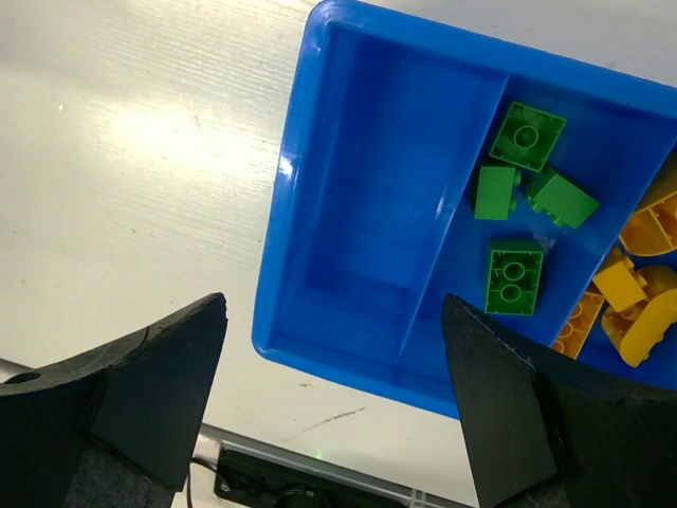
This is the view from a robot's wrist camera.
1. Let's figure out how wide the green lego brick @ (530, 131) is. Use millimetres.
31
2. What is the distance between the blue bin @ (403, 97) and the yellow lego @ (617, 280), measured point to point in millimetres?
171
